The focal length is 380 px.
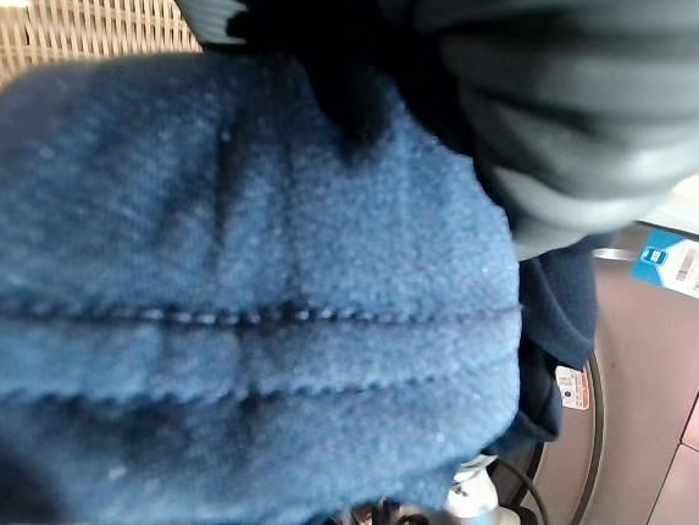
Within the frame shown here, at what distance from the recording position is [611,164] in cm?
6.7

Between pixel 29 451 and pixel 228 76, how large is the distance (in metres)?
0.07

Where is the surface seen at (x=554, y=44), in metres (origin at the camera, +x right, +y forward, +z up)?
(0.027, 0.052, 0.029)

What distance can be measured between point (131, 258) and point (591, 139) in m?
0.07

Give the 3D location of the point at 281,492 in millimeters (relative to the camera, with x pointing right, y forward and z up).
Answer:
(-11, 60, -37)

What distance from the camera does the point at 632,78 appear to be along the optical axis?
6.0cm

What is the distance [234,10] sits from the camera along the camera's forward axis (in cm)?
7.3

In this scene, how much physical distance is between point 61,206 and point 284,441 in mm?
49

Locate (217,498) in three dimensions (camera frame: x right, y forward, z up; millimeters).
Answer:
(-21, 60, -38)

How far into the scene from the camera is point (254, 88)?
6.6 centimetres

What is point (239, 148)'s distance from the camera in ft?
0.20

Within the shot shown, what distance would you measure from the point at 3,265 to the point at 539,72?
8.1 cm

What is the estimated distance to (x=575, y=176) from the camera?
7.0 centimetres

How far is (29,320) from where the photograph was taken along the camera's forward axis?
5.5 centimetres

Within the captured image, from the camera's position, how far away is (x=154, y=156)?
0.200 feet

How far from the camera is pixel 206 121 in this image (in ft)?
0.21

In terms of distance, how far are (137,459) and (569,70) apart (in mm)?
85

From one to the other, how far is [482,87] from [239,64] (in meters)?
0.04
